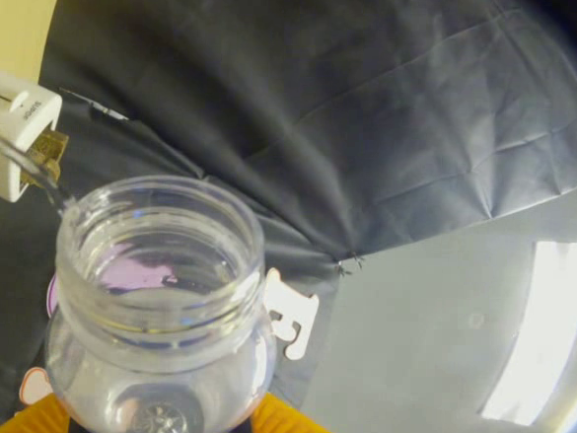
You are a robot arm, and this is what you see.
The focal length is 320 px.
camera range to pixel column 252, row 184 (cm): 99.5
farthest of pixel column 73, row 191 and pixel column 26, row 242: pixel column 73, row 191
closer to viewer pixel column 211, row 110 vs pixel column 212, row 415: pixel column 212, row 415
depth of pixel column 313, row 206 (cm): 102.9
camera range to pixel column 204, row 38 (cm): 53.6
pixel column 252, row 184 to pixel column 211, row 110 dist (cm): 32.4
